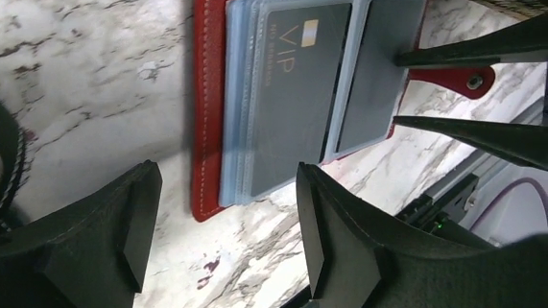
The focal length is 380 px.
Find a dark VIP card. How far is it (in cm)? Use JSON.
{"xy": [303, 38], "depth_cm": 15.6}
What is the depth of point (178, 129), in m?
0.153
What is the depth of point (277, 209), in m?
0.222
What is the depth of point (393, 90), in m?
0.232
